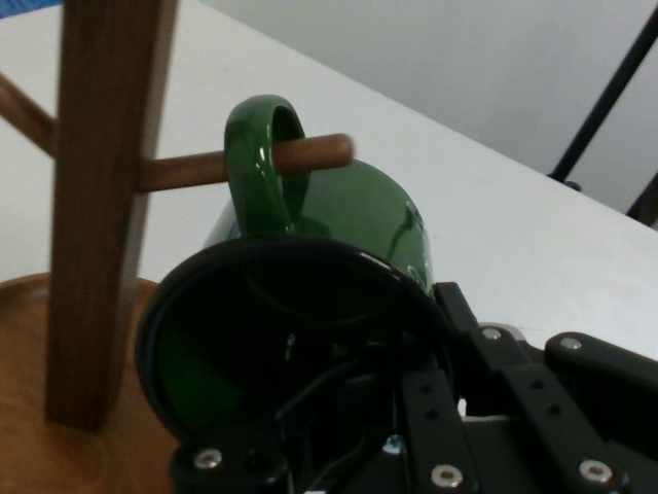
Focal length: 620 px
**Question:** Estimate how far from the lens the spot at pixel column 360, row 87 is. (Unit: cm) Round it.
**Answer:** I'd estimate 64cm.

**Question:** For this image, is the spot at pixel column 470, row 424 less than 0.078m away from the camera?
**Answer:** No

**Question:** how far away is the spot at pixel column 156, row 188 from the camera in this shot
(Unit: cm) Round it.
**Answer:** Estimated at 18cm.

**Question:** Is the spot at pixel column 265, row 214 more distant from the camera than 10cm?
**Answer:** Yes

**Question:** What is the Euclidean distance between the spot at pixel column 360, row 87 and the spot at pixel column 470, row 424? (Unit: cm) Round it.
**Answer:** I'd say 56cm.

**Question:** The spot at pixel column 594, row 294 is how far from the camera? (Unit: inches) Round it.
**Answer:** Depth: 19in.

